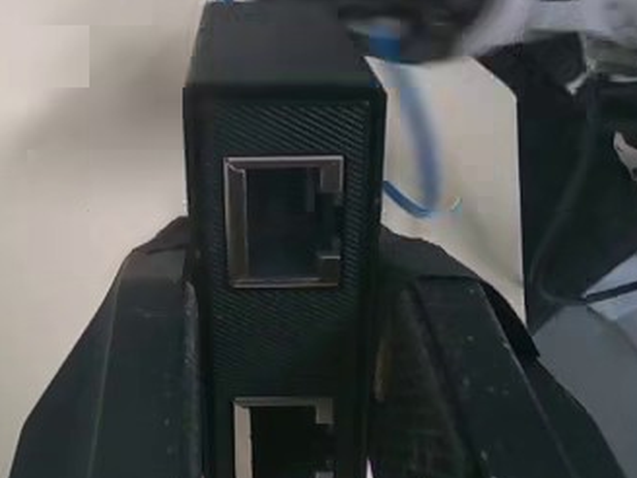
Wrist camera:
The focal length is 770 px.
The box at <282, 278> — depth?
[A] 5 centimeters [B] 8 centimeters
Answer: B
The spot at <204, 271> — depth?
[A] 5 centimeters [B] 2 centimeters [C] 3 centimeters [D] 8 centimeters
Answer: D
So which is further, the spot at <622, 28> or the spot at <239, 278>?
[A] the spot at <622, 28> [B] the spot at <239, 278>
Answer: A
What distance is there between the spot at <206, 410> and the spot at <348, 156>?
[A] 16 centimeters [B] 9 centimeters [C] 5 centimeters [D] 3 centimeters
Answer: D
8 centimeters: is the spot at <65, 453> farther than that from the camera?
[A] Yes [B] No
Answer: B
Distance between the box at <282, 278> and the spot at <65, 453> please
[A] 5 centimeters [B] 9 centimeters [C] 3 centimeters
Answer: C
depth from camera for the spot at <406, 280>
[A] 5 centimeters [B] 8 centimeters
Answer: B
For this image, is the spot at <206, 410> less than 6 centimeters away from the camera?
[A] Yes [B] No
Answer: B
